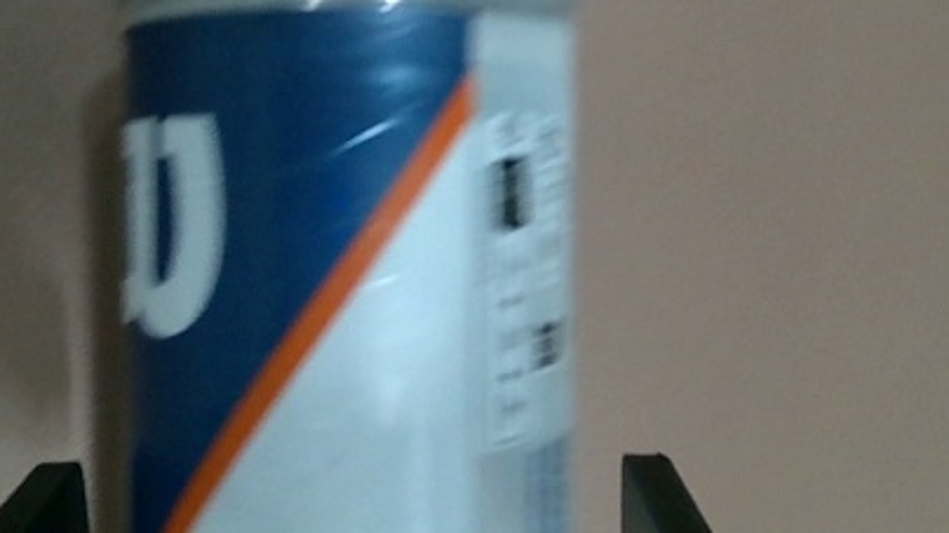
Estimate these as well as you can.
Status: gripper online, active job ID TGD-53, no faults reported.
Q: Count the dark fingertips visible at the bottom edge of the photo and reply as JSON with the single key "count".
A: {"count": 2}
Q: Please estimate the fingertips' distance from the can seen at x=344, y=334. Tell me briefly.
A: About 4.6 cm straight-line.
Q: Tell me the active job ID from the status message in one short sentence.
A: The active job ID is TGD-53.
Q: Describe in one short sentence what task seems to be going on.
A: A gripper seems to be lining up to grasp a blue and white cylindrical container.
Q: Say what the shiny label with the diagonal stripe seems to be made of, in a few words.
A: Glossy plastic film
